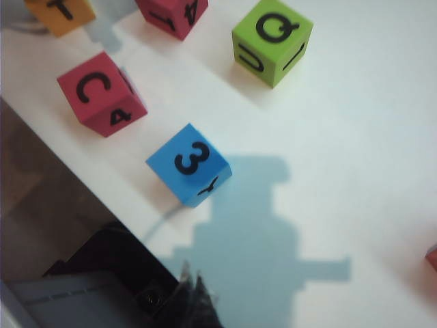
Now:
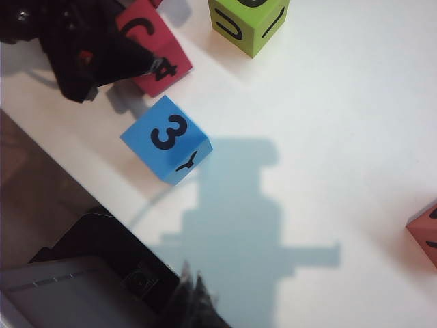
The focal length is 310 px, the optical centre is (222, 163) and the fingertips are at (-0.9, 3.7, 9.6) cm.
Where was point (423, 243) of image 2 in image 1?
out of view
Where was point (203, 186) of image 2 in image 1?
[218, 204]
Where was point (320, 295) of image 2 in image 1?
[331, 313]
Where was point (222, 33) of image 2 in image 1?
[244, 65]
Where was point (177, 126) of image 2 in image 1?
[200, 152]
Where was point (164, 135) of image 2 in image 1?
[187, 161]
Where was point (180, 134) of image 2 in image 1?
[202, 161]
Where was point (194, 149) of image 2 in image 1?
[216, 175]
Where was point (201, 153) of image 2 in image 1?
[222, 178]
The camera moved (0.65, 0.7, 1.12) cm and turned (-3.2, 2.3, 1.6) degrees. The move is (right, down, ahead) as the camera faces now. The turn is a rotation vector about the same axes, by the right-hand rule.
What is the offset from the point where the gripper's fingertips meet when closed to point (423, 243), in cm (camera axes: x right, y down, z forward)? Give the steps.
In image 1: out of view, so can't triangulate
Depth by eye ≈ 26.1 cm
Right of the camera = (x - centre x) · depth / focal length = (423 - 222) · 26.1 / 310 = 16.9 cm
Down from the camera = (y - centre y) · depth / focal length = (243 - 163) · 26.1 / 310 = 6.7 cm
From the fingertips = (right, down, depth) - fingertips = (16.9, 6.7, 26.1) - (-0.9, 3.7, 9.6) = (17.8, 3.0, 16.5) cm
Between the fingers? no
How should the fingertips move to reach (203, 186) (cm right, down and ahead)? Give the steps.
In image 1: (218, 204)
Lens distortion: small
With the camera's turn undone = (218, 204) rotated by (3.2, -2.3, -1.6) degrees = (206, 187)
Parallax in x = 206 - 203 = 3 px, too small to triangulate
Depth by eye ≈ 28.8 cm
Right of the camera = (x - centre x) · depth / focal length = (203 - 222) · 28.8 / 310 = -1.8 cm
Down from the camera = (y - centre y) · depth / focal length = (186 - 163) · 28.8 / 310 = 2.1 cm
From the fingertips = (right, down, depth) - fingertips = (-1.8, 2.1, 28.8) - (-0.9, 3.7, 9.6) = (-0.9, -1.6, 19.2) cm
Between the fingers? no
